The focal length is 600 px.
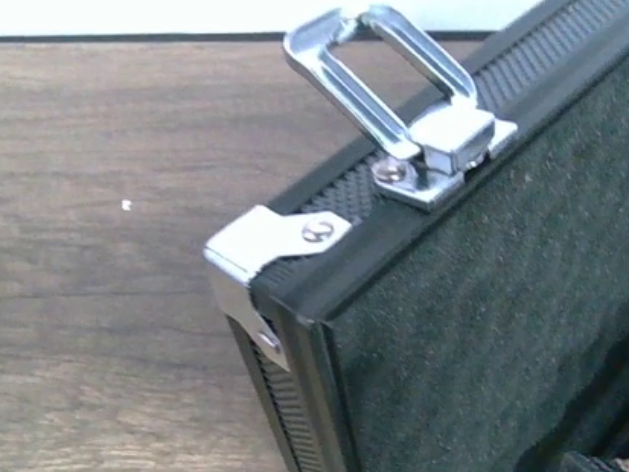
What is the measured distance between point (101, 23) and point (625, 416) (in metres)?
0.471

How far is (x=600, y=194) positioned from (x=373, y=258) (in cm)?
13.6

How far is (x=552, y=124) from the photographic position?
0.413 ft

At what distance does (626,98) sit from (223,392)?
0.228 m

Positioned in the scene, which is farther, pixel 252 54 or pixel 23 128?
pixel 252 54

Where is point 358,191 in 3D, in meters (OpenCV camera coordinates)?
(0.008, -0.008, 0.115)

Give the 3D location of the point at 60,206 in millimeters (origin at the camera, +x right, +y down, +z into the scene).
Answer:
(-165, -19, 378)

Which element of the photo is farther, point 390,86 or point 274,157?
point 390,86

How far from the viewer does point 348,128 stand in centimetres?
43.5

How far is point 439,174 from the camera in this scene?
10.6 centimetres

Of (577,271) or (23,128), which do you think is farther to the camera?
(23,128)

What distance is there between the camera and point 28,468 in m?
0.282

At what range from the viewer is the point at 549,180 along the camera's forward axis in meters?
0.170

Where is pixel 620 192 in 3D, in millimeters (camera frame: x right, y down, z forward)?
(109, -15, 220)

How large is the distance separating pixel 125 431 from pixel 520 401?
193 mm

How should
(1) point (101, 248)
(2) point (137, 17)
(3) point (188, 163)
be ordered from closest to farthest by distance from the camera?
1. (1) point (101, 248)
2. (3) point (188, 163)
3. (2) point (137, 17)

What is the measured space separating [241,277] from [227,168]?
312mm

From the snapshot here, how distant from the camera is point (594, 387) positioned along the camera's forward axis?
0.955 feet

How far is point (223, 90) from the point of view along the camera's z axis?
1.480 feet

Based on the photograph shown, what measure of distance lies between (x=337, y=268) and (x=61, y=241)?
1.009 ft

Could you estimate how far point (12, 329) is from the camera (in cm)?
32.5

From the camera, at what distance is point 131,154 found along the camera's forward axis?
16.05 inches

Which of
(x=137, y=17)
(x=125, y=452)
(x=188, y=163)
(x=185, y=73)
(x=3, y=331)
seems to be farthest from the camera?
(x=137, y=17)
